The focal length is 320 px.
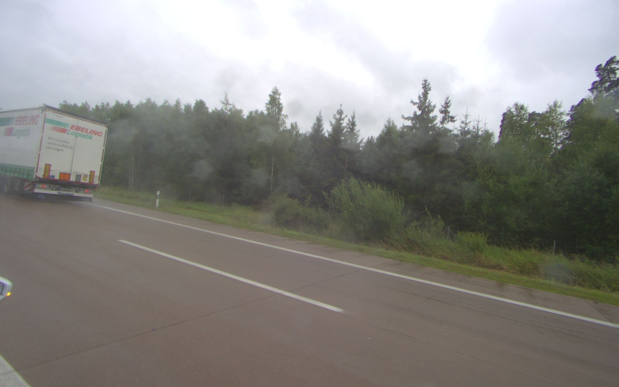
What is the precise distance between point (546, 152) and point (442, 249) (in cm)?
1764

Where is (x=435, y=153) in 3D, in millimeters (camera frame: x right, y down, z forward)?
(9030, -3377, 23056)

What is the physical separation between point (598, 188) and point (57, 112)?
28.4 metres

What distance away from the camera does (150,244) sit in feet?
25.4

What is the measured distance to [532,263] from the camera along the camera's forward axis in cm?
1522

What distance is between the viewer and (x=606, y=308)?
7597 mm

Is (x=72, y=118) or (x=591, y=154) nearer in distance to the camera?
(x=72, y=118)

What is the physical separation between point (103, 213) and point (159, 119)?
35049 mm

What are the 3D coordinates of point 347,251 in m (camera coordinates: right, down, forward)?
(1.35, 1.74, 11.77)

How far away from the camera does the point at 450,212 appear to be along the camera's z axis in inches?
907

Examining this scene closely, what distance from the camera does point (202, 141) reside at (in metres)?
39.8

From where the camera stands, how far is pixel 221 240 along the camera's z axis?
10.2m

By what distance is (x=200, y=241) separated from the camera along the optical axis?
9.32 m

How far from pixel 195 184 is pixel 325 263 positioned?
29725mm

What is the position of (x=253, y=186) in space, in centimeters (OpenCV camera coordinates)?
(-646, -169, 3576)

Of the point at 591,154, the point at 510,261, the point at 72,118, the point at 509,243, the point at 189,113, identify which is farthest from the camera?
the point at 189,113

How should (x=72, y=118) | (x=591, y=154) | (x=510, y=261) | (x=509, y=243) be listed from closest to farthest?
(x=72, y=118) → (x=510, y=261) → (x=509, y=243) → (x=591, y=154)

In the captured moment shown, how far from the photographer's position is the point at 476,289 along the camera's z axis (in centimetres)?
770

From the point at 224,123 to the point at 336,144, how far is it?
52.3ft

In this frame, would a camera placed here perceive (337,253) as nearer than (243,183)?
Yes

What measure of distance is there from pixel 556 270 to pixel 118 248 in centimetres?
1740

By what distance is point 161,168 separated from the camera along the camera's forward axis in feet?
139

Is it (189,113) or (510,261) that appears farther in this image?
(189,113)
